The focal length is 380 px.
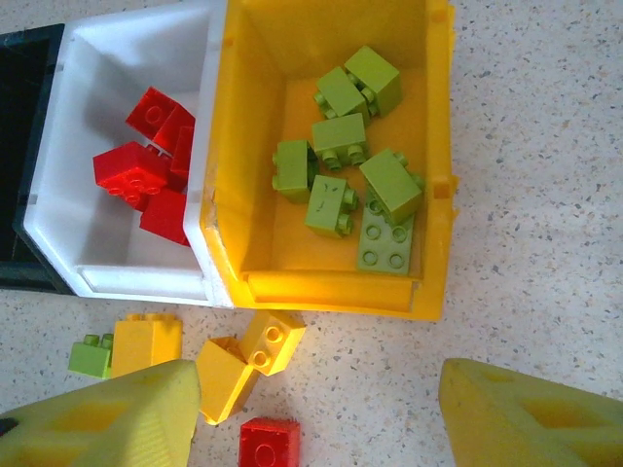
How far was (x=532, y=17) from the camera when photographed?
248 millimetres

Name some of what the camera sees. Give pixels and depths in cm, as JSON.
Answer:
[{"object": "yellow bin", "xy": [332, 292], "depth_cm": 20.8}, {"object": "white bin", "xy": [117, 57], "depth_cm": 26.9}]

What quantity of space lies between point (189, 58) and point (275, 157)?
0.326ft

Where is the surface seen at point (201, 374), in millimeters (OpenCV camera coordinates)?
(-67, 82, 229)

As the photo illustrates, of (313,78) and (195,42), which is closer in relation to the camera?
(195,42)

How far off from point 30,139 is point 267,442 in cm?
23.8

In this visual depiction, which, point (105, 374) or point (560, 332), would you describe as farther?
point (105, 374)

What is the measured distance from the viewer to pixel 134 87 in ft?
0.97

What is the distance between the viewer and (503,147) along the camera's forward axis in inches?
9.34

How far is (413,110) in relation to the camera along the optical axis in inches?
9.97

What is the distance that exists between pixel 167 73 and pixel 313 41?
0.385 feet

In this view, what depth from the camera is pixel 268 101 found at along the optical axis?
0.25 meters

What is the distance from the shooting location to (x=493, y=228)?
0.754ft

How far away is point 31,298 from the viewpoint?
316 millimetres

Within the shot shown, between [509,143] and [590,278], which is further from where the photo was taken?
[509,143]

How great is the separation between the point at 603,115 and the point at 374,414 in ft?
0.74

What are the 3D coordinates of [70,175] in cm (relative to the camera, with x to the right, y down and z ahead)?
(-15.8, -4.0, 24.6)

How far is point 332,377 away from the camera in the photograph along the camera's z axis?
0.24 metres
